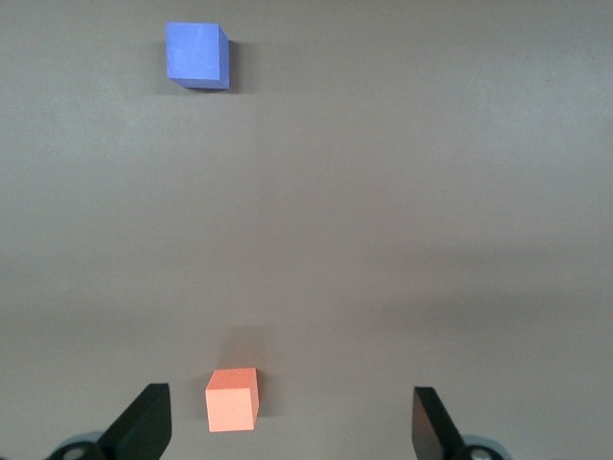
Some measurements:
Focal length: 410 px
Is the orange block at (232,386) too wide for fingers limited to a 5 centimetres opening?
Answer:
yes
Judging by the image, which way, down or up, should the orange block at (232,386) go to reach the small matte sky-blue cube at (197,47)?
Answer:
up
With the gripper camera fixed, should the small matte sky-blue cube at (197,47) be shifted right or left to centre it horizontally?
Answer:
right
